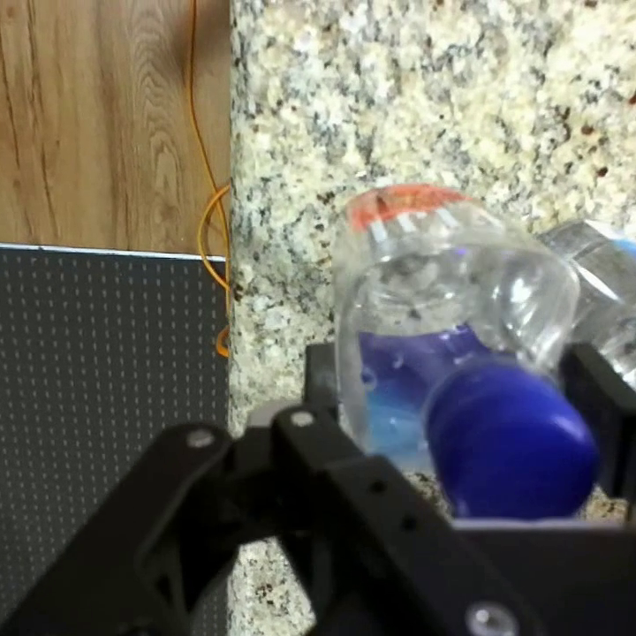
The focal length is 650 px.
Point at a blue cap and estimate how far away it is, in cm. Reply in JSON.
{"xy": [513, 449], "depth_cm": 12.3}
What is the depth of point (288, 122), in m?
0.279
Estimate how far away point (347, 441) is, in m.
0.116
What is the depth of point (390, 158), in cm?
28.5
